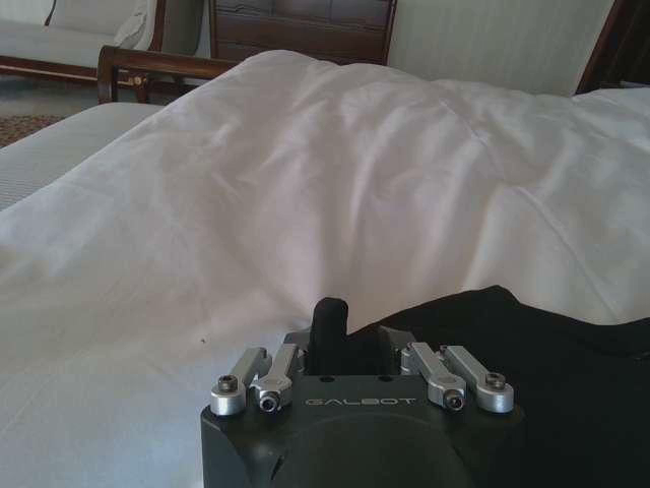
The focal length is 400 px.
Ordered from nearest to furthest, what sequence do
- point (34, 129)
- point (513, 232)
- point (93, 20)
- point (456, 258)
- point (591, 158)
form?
point (456, 258)
point (513, 232)
point (591, 158)
point (34, 129)
point (93, 20)

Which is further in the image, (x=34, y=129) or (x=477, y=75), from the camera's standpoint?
(x=477, y=75)

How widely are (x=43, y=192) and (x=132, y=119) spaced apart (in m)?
0.92

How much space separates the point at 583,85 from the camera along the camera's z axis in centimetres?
301.7

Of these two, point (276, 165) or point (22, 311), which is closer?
point (22, 311)

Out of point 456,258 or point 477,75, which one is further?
point 477,75

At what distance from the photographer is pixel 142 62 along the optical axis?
1.26 metres

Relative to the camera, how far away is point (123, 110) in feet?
3.84

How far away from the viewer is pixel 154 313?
0.752ft

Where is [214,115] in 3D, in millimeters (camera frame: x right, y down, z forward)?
(-155, -186, 553)

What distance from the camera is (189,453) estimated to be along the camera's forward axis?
17.7 cm

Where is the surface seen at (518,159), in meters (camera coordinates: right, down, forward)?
(0.282, -0.133, 0.586)

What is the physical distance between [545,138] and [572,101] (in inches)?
24.24

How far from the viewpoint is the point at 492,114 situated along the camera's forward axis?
2.773 feet

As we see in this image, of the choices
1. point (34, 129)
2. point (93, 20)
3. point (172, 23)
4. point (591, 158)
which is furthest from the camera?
point (93, 20)

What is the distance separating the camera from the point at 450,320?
0.845 feet

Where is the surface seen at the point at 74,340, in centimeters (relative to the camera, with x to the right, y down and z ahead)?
(-12.4, 4.4, 19.5)

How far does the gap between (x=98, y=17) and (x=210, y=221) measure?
10.783 ft

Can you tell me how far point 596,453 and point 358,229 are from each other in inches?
8.98

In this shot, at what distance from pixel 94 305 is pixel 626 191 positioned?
61.6 centimetres

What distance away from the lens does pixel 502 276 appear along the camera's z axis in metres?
0.32

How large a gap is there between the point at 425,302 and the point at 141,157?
292mm

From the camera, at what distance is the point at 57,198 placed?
0.30 metres
